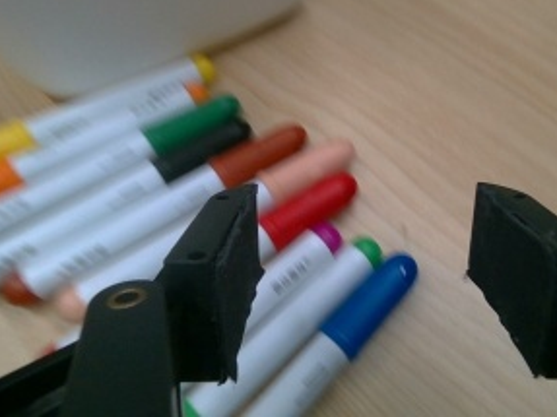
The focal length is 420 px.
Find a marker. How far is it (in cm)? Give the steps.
Pixel: (294, 392)
Edge pixels: (321, 330), (351, 357)
Size in pixels = √((351 − 321)² + (357 − 330)²) = 40 px
True size ≈ 1.5 cm
Distance from the camera = focal length × true size / size in pixels = 420 × 1.5 / 40 = 15.8 cm
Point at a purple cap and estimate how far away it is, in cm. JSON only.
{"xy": [325, 229], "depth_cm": 17.6}
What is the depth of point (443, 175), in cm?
20.9
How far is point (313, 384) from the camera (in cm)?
14.7
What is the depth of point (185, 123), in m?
0.193
